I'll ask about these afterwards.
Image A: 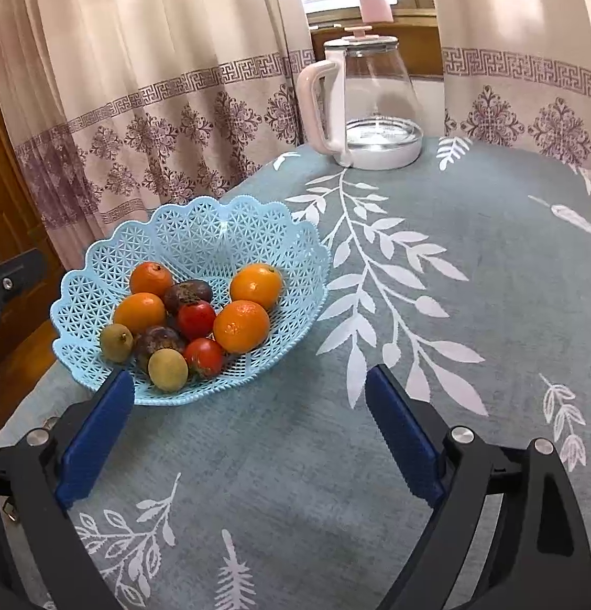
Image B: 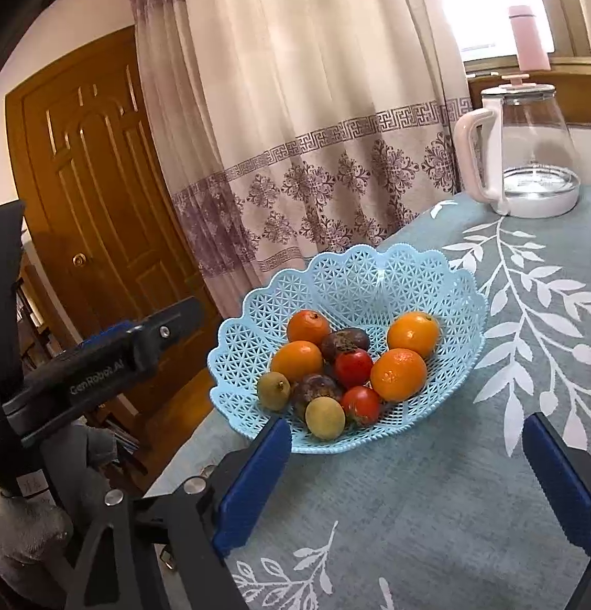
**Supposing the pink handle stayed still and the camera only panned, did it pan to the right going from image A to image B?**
no

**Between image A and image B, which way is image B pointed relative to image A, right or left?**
left

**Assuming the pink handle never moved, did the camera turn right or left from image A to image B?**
left

